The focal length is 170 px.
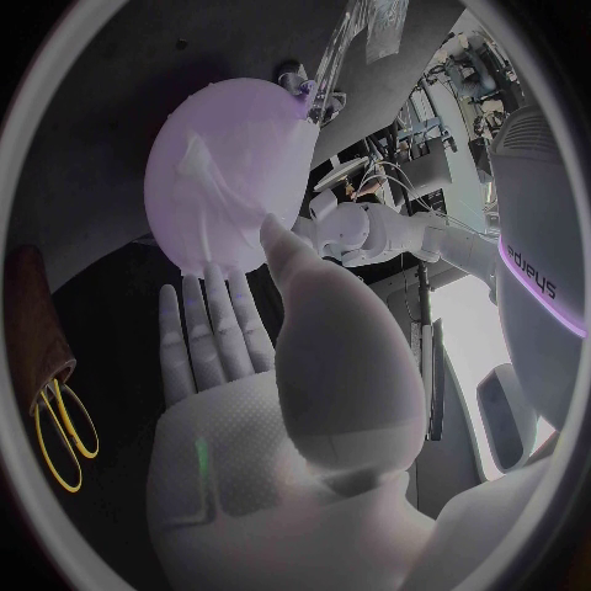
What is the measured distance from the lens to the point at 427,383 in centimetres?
40.7

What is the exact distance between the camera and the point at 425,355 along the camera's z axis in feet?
1.477

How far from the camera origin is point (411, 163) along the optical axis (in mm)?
749
